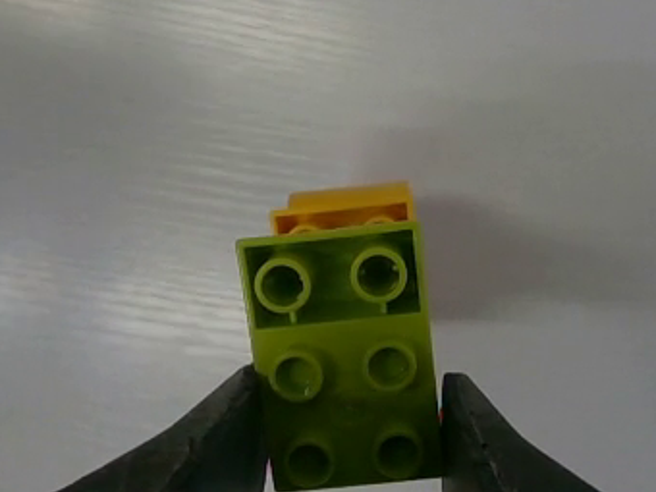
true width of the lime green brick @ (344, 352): 31 millimeters
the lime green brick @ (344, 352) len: 46 millimeters
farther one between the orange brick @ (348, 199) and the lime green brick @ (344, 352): the orange brick
